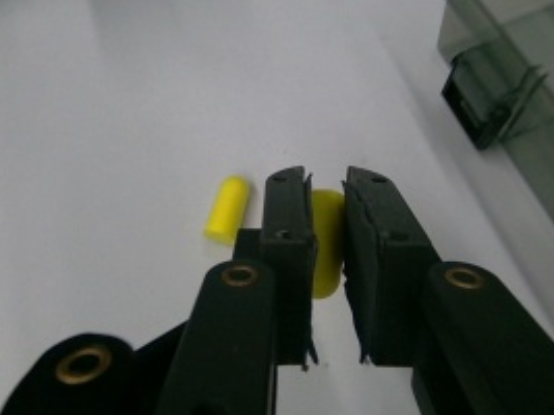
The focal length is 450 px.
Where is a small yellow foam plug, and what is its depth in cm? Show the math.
Pixel: (233, 196)
Opposite edges: (217, 241), (240, 177)
Apparent size = √((240 − 217)² + (241 − 177)²) = 68 px
Real size ≈ 2.5 cm
Distance = focal length × real size ÷ apparent size = 450 × 2.5 ÷ 68 = 16.5 cm
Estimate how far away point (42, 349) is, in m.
0.161
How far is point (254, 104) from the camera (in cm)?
18.9
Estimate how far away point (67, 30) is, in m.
0.225
